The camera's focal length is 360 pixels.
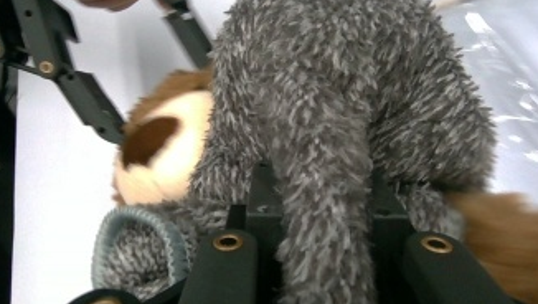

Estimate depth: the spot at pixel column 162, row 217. 94 mm.
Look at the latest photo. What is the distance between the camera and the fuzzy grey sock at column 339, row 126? 81 mm.
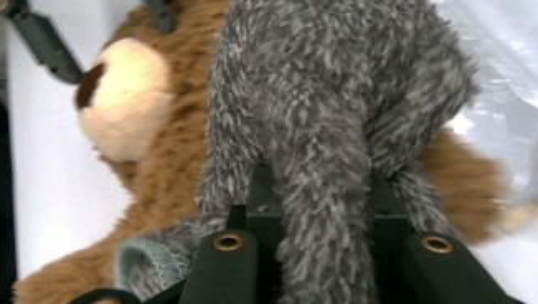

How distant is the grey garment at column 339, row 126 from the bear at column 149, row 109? 124 mm.
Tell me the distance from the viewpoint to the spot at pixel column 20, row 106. 292 mm.
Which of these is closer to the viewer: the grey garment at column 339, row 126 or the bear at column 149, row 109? The grey garment.
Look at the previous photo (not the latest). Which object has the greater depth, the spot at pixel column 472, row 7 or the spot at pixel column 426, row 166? The spot at pixel column 472, row 7.
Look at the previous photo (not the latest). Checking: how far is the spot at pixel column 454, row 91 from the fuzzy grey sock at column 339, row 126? 39 mm.
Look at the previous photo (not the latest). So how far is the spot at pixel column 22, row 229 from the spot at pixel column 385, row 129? 251 mm.
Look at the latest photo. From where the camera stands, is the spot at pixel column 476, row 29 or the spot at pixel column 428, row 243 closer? The spot at pixel column 428, row 243.
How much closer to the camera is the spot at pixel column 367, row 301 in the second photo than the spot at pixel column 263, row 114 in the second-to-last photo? 24 mm.
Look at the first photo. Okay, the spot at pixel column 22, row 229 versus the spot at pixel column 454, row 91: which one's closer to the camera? The spot at pixel column 454, row 91.
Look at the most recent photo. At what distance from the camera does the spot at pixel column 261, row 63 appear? 91 mm.
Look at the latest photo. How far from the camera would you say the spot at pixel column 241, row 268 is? 63 mm.
